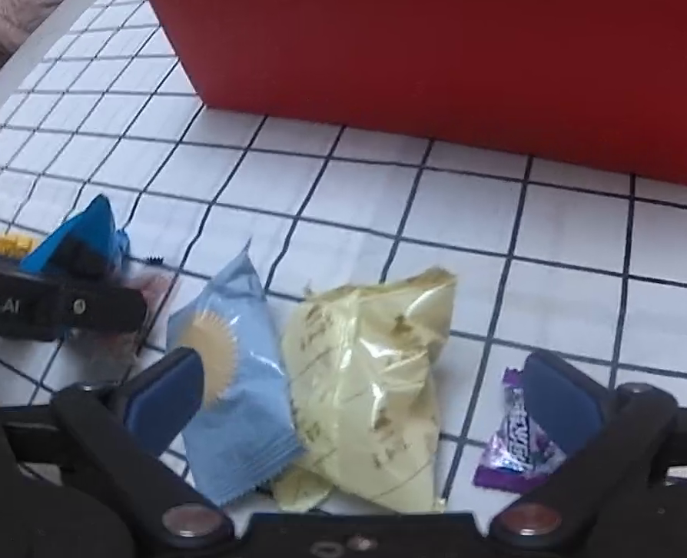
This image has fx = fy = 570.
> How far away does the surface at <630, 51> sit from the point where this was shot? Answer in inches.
~6.5 in
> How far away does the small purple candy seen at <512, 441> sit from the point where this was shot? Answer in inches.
~7.0 in
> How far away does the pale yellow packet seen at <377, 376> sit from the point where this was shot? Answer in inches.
~6.7 in
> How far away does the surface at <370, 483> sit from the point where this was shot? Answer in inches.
~6.3 in
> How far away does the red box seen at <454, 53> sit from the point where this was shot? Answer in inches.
~8.1 in
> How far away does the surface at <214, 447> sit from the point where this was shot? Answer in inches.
~7.6 in
